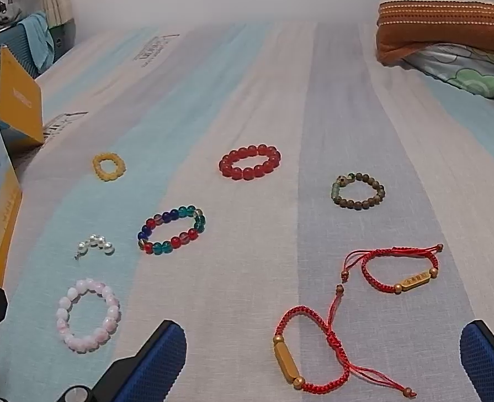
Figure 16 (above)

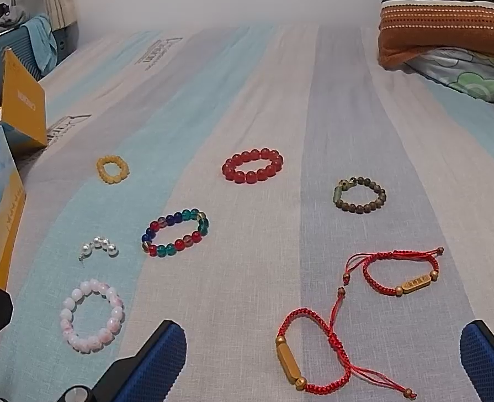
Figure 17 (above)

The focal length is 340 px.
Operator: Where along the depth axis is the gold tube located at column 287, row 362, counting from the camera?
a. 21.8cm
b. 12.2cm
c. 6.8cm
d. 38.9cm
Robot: a.
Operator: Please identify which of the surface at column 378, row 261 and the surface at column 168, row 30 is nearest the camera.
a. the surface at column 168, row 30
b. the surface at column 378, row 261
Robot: b.
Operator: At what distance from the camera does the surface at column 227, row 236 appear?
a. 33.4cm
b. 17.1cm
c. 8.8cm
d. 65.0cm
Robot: a.
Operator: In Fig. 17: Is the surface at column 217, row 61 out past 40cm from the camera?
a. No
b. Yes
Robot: b.
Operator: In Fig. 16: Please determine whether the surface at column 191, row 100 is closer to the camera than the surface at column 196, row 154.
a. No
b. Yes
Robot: a.
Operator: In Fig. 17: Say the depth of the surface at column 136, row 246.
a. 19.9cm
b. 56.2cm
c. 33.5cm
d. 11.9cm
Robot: c.
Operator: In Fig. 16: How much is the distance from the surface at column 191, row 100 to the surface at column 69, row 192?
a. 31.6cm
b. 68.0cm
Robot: a.
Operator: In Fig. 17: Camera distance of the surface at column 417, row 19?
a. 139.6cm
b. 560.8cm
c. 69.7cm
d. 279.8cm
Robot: c.
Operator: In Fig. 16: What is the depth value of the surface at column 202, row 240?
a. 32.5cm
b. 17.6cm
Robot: a.
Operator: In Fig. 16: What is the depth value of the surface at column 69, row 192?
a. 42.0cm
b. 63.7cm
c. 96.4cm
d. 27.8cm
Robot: a.
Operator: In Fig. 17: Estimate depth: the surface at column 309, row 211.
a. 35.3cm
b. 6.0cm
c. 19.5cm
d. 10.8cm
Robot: a.
